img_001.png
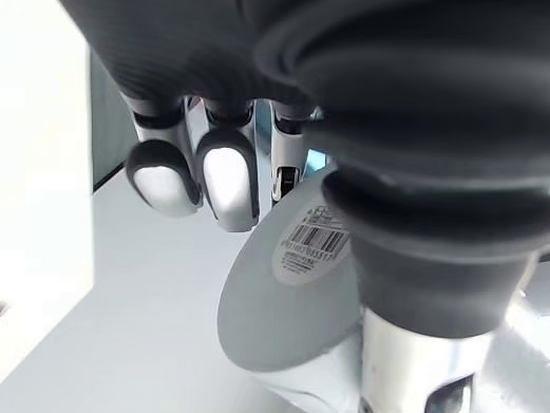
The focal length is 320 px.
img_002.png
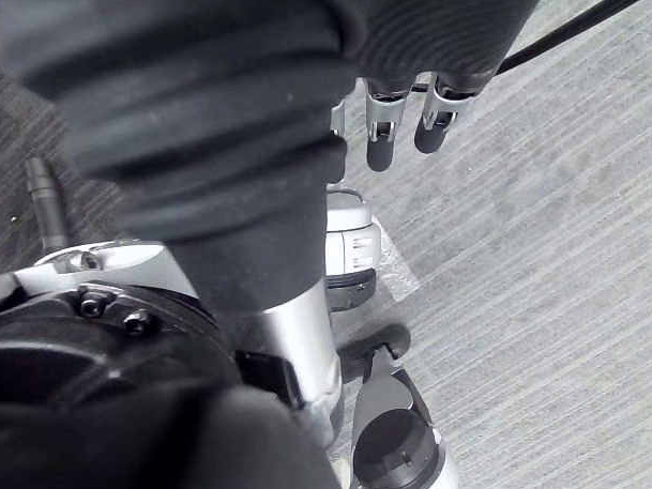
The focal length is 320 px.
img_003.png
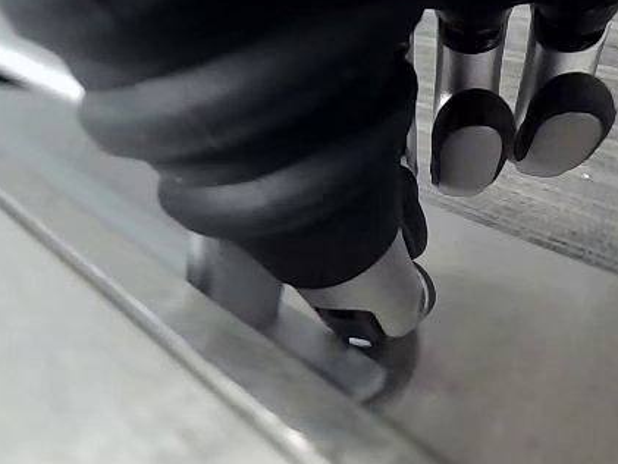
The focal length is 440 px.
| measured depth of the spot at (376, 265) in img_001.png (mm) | 62 |
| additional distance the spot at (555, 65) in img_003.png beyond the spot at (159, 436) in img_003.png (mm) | 25 |
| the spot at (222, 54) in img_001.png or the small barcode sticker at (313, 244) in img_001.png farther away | small barcode sticker at (313, 244) in img_001.png |
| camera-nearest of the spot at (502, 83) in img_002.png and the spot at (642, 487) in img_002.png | spot at (502, 83) in img_002.png |
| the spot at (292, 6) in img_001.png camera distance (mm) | 57 |
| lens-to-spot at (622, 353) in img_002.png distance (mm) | 629 |
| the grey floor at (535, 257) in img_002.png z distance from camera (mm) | 610 |
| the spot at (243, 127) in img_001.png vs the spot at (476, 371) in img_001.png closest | spot at (476, 371) in img_001.png |
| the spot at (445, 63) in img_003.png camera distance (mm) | 119 |
